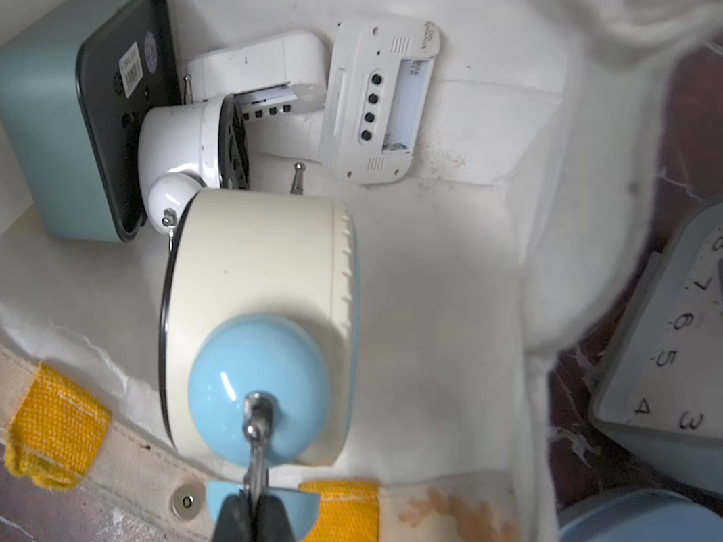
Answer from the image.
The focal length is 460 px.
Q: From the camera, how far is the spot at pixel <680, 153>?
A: about 14.0 in
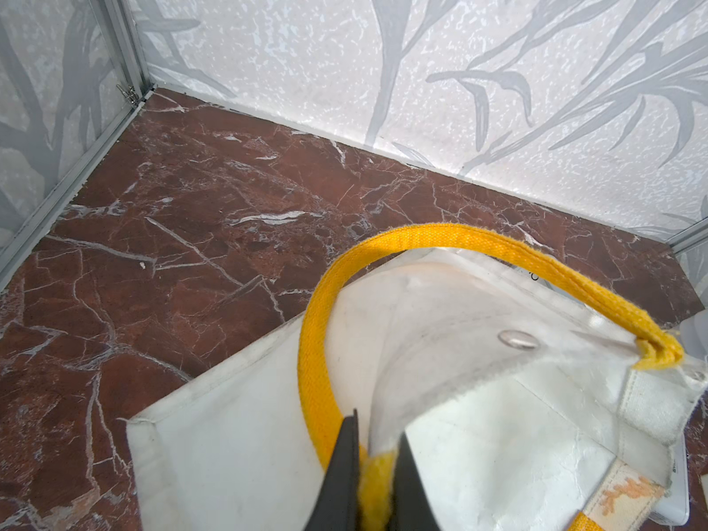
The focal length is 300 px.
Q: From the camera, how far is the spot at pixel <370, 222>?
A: about 18.0 in
